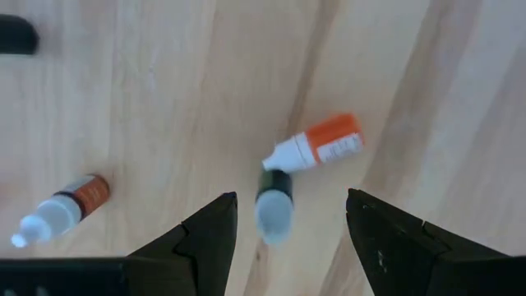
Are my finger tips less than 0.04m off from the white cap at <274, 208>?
Yes
